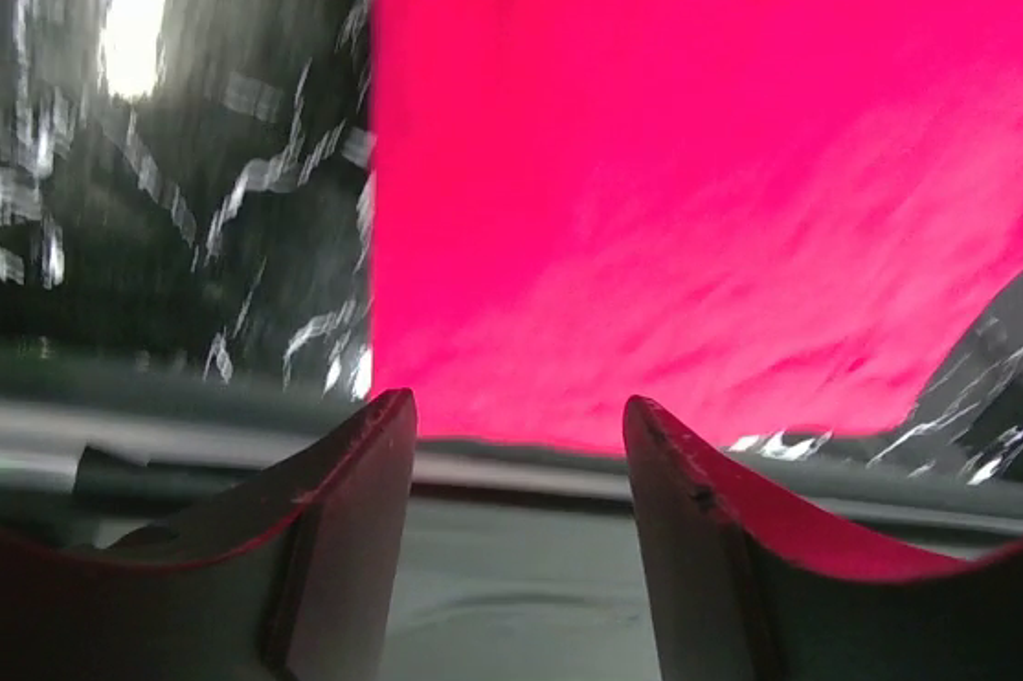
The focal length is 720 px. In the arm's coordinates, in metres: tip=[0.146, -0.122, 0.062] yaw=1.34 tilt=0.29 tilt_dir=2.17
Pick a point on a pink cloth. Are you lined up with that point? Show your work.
Pink cloth: at (728, 138)
Going straight down, the gripper lands at: (481, 271)
Offset right in the image ≈ 0.063 m
Offset up in the image ≈ 0.033 m
Image right, in the arm's axes = (cos(yaw), sin(yaw)) = (cos(1.34), sin(1.34)) = (0.229, 0.973)
Image up, in the arm's axes = (-sin(yaw), cos(yaw)) = (-0.973, 0.229)
Move = offset right · image right + offset up · image up = 0.063 · (0.229, 0.973) + 0.033 · (-0.973, 0.229) = (-0.018, 0.069) m
Goal = tip + move = (0.146, -0.122) + (-0.018, 0.069) = (0.128, -0.053) m
Distance to move = √((-0.018)² + 0.069²) = 0.071 m
Lined up (within 0.02 m)? 0.071 ≥ 0.02, so no
